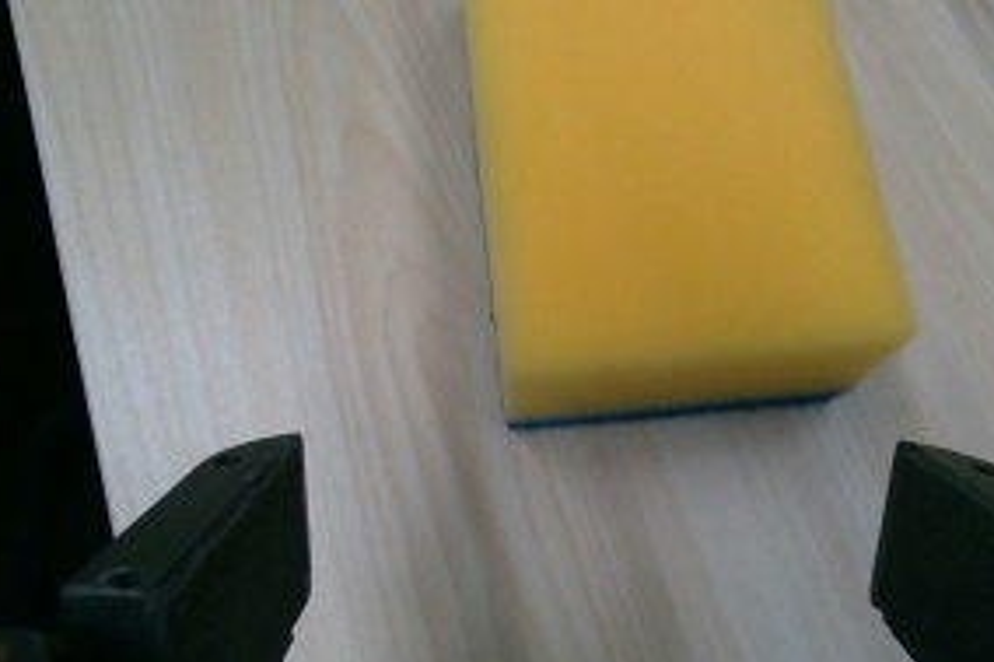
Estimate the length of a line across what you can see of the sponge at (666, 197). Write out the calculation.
Real size ≈ 6.8 cm
Opposite edges: (483, 215), (874, 177)
Apparent size = √((874 − 483)² + (215 − 177)²) = 393 px
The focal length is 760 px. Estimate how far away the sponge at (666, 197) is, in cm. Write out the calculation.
Distance from the camera = focal length × real size / apparent size = 760 × 6.8 / 393 = 13.2 cm
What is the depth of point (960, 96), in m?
0.18
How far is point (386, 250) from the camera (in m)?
0.17
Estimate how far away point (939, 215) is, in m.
0.17
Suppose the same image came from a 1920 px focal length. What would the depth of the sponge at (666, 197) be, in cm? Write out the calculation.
Distance from the camera = focal length × real size / apparent size = 1920 × 6.8 / 393 = 33.2 cm
